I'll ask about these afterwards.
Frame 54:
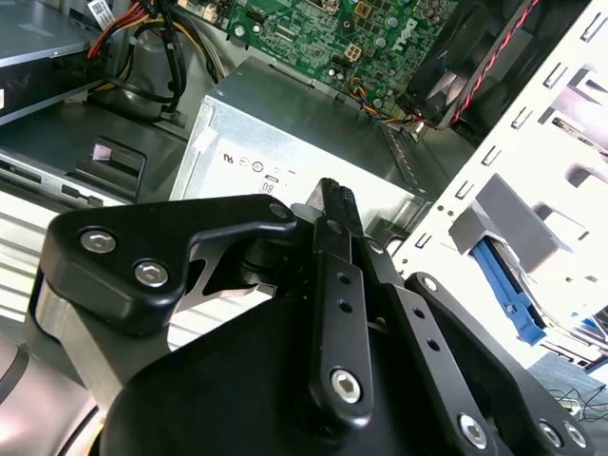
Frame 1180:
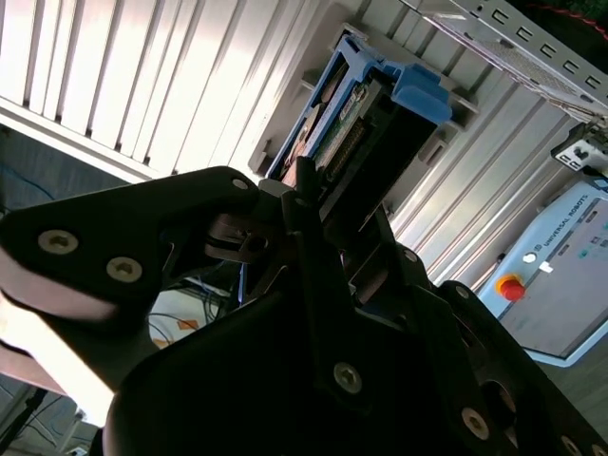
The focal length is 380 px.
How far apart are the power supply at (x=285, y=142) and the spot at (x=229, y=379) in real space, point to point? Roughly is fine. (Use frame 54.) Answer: Roughly 16 cm
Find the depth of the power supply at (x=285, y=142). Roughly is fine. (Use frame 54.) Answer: Roughly 21 cm
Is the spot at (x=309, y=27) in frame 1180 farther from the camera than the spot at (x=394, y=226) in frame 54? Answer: Yes
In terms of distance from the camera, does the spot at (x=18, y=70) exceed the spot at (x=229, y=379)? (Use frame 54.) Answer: Yes
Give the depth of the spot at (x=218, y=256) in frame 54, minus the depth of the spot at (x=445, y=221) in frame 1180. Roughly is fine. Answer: -43 cm
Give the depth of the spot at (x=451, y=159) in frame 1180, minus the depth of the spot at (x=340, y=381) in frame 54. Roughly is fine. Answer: 42 cm
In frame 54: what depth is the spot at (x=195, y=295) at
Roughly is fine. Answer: Roughly 9 cm
